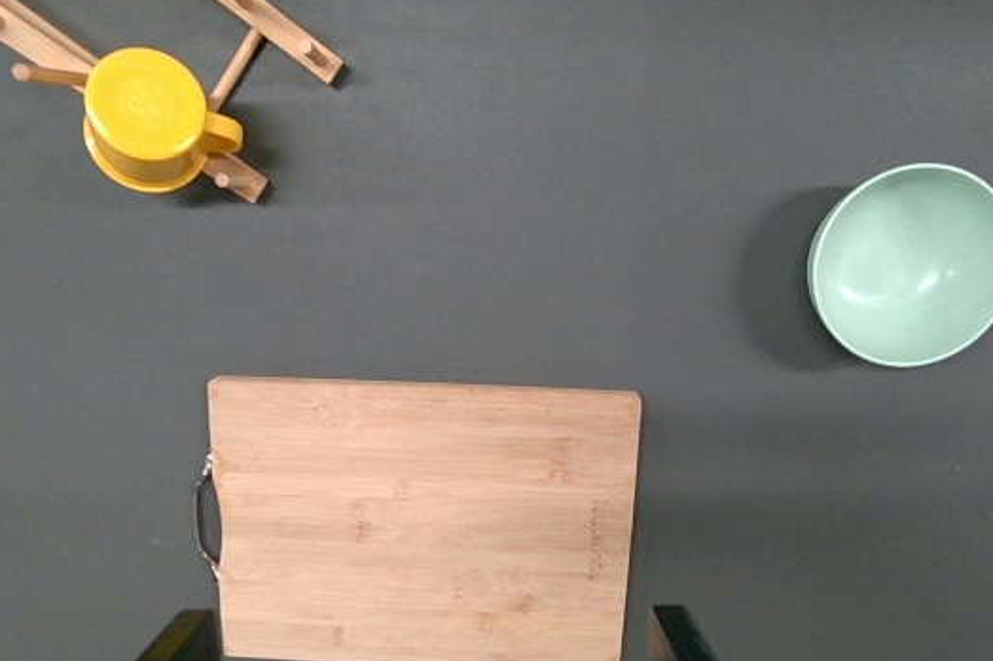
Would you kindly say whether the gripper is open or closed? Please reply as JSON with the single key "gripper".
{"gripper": "open"}
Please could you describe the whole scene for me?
Several kitchen items are laid out on a plain dark grey surface. A yellow mug sits upside down on a wooden peg rack at the upper left, a pale green bowl is at the right edge, and a wooden cutting board with a metal handle lies at the bottom. Two dark gripper fingertips are visible along the bottom edge of the picture.
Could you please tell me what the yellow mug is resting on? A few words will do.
A wooden rack with pegs
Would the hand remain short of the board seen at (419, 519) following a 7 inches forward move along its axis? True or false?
True.
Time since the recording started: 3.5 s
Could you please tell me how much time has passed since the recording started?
3.5 s have passed since the recording started.
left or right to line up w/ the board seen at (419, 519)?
Left.
